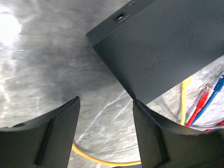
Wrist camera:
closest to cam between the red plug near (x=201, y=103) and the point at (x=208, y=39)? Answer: the point at (x=208, y=39)
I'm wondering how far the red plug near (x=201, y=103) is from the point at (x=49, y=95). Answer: 24.2 centimeters
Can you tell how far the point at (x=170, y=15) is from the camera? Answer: 10.1 centimeters
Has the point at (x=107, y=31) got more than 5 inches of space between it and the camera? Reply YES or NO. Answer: NO
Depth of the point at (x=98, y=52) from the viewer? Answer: 10.2 centimeters
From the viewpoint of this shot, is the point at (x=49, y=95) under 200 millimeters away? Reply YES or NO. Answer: YES
